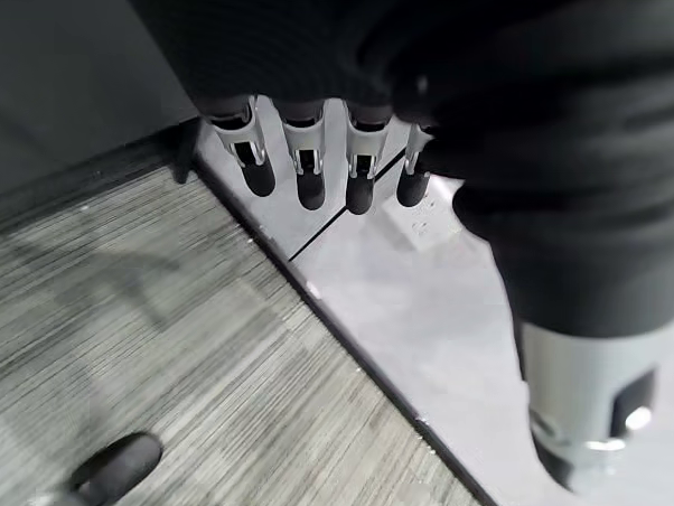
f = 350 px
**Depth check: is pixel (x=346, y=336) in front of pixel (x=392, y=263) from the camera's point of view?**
Nope

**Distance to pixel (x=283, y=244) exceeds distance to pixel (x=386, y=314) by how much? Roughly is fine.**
~125 millimetres

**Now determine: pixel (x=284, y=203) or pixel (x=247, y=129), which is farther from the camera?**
Pixel (x=284, y=203)

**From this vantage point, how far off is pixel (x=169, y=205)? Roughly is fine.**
~736 millimetres

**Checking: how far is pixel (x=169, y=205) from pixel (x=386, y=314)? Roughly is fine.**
~491 millimetres

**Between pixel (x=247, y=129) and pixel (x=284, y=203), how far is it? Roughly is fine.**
~549 millimetres

